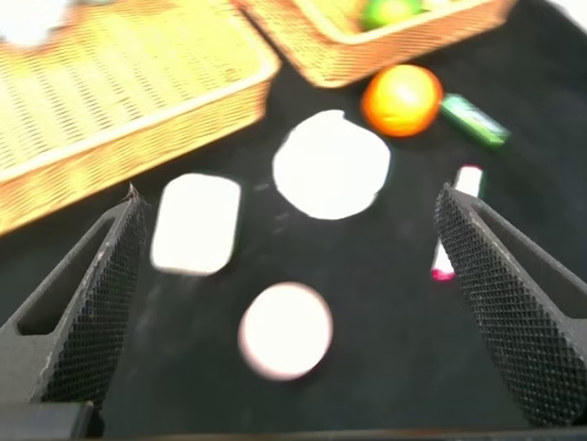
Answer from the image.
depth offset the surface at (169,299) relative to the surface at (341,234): -7cm
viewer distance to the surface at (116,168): 33cm
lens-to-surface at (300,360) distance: 28cm
